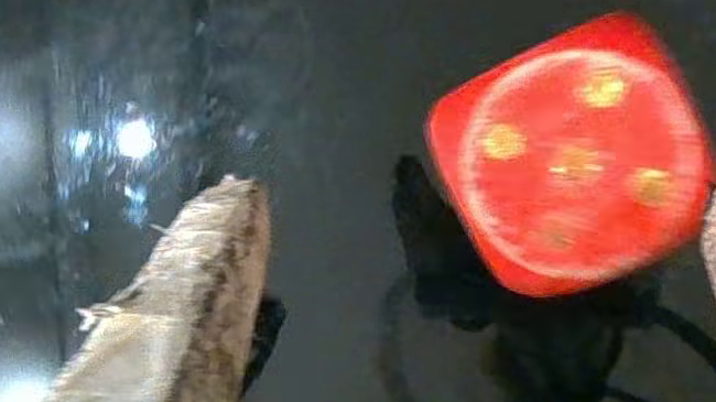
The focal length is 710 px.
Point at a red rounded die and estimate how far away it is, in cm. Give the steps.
Pixel: (575, 155)
Opposite edges: (520, 54), (634, 270)
Span in pixels = sqrt((634 - 520)^2 + (270 - 54)^2) = 244 px
Actual span: about 5.0 cm
Depth = focal length * actual span / span in pixels = 710 * 5.0 / 244 = 14.5 cm
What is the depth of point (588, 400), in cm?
19.9
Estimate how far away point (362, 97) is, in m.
0.201
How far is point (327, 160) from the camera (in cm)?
20.5
